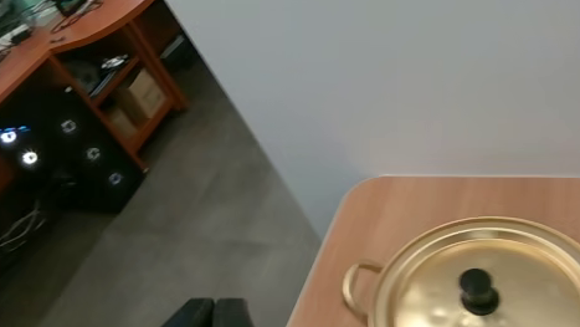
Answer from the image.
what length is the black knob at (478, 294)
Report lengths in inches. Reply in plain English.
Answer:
I make the black knob at (478, 294) about 1.4 inches.
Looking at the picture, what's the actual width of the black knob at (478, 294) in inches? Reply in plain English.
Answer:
It's about 0.9 inches across.
